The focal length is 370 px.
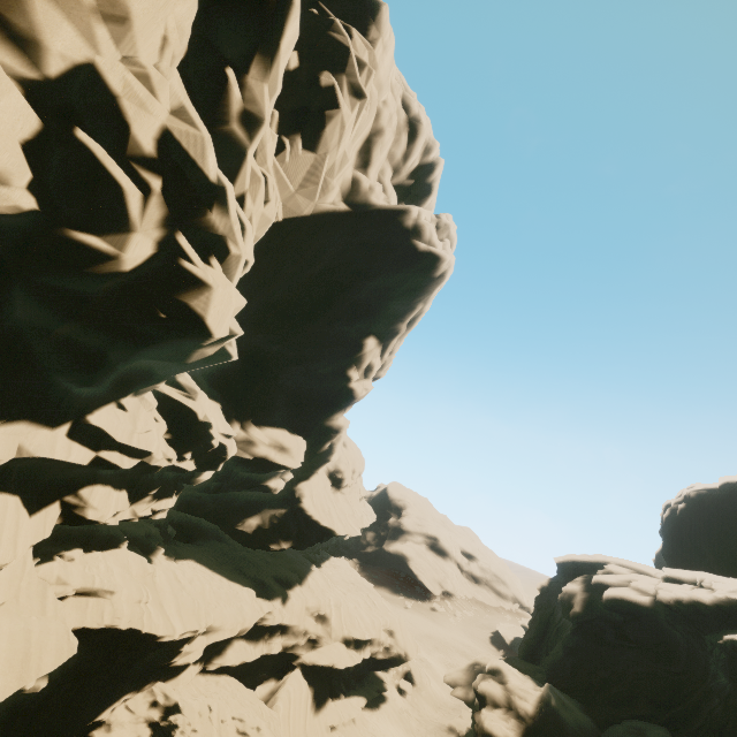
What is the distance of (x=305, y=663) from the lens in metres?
28.2

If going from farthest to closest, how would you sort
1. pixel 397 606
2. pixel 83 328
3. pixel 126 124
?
pixel 397 606 > pixel 83 328 > pixel 126 124

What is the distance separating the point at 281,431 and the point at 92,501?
1406 centimetres

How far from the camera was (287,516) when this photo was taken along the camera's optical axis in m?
31.4

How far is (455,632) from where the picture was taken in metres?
60.7

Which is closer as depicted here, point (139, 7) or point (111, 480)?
point (139, 7)

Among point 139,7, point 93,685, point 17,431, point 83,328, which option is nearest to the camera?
point 139,7

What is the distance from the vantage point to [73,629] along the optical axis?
13.1 metres

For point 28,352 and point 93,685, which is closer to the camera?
point 28,352

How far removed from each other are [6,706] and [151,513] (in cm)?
727

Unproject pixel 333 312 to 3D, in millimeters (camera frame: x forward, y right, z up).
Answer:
(26656, -2541, 4040)

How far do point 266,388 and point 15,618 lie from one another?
16.8 meters

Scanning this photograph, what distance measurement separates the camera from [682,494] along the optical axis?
146 feet

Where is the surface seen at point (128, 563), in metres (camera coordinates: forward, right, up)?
(17.70, -11.53, -9.38)

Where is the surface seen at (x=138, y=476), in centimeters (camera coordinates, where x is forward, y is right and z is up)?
(1612, -1005, -471)

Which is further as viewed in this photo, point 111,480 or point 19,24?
point 111,480

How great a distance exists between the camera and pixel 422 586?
73625 mm

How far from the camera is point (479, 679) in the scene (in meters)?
26.2

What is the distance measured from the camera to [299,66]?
53.2 feet

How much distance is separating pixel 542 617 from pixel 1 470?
42380 mm

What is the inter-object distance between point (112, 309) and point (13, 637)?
29.6 feet

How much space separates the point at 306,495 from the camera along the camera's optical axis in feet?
108

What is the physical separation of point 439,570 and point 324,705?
176 ft
